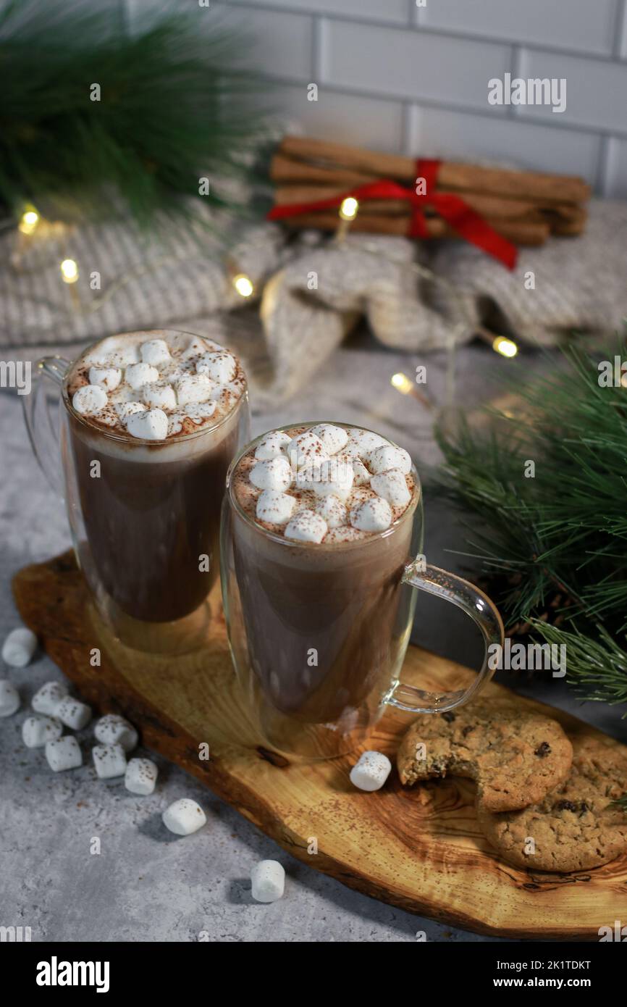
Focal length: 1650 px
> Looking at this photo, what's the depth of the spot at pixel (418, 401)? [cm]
~94.5 centimetres
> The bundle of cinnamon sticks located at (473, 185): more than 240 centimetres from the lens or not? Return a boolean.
false
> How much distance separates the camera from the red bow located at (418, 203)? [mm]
~989 millimetres
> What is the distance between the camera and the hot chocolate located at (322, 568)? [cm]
~65.1 centimetres
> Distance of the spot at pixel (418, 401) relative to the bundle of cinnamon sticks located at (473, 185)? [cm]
~14.5 centimetres
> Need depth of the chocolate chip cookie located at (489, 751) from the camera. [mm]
~698 millimetres
